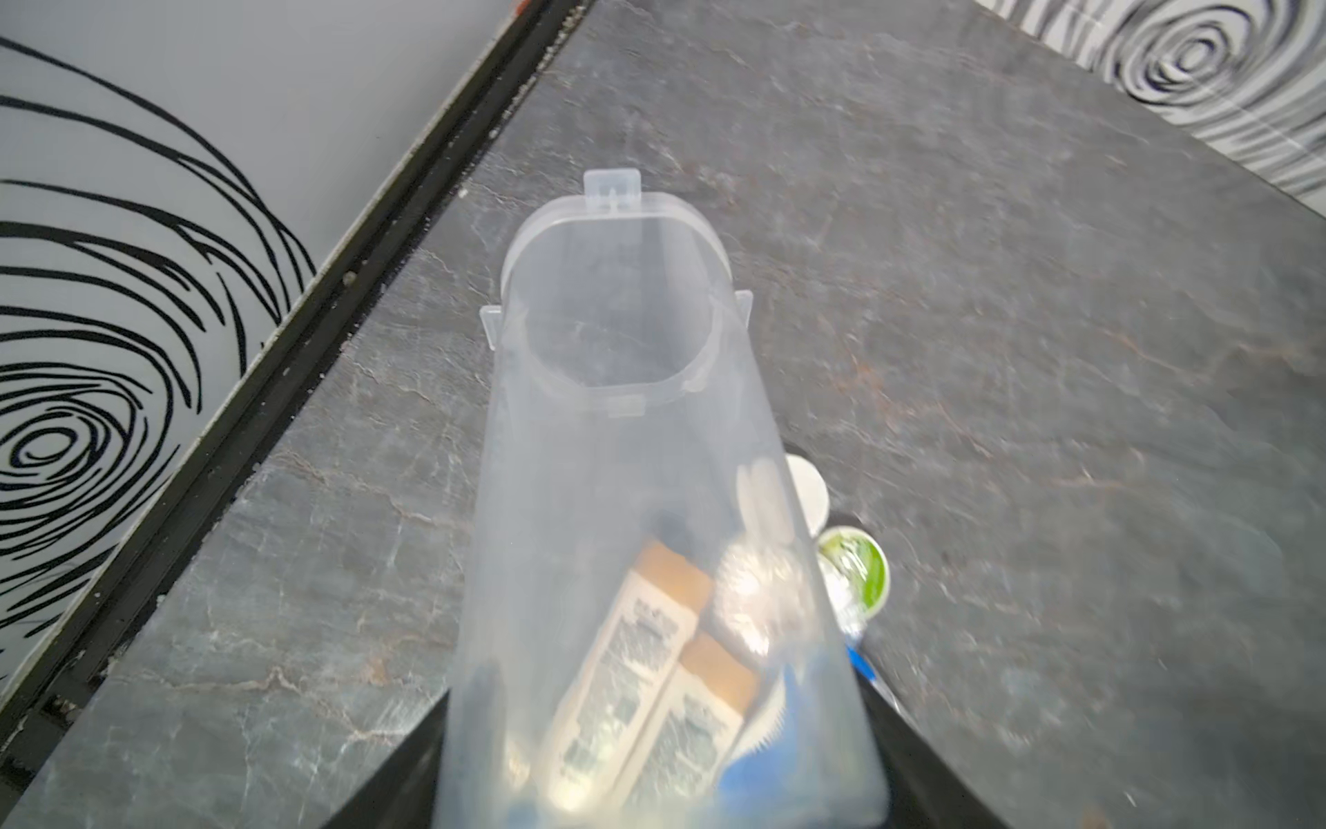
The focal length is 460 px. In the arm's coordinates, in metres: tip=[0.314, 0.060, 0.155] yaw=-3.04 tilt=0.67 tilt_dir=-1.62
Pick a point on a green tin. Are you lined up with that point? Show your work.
Green tin: pixel (856, 566)
Where the gripper would land if lowered straight down: (658, 681)
Error right in the image ≈ 0.124 m
Error up in the image ≈ 0.004 m
Image right, in the arm's axes = (cos(yaw), sin(yaw)) = (cos(-3.04), sin(-3.04)) = (-0.995, -0.101)
Image up, in the arm's axes = (-sin(yaw), cos(yaw)) = (0.101, -0.995)
Move = error right × image right + error up × image up = 0.124 × (-0.995, -0.101) + 0.004 × (0.101, -0.995) = (-0.123, -0.017) m
Target = tip + move = (0.314, 0.060) + (-0.123, -0.017) = (0.191, 0.043) m
Length of the move = √((-0.123)² + (-0.017)²) = 0.124 m
Lined up (within 0.02 m)? 0.124 ≥ 0.02, so no
